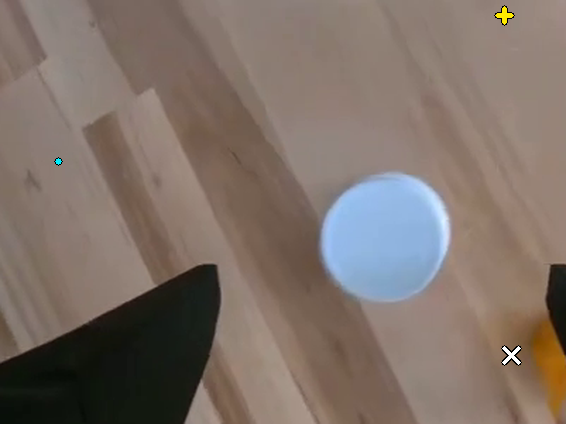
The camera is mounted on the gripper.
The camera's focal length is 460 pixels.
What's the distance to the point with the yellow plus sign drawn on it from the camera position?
17.5 centimetres.
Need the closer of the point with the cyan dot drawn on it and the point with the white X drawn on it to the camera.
The point with the white X drawn on it.
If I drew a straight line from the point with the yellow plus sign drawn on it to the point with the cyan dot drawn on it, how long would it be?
22.1 centimetres.
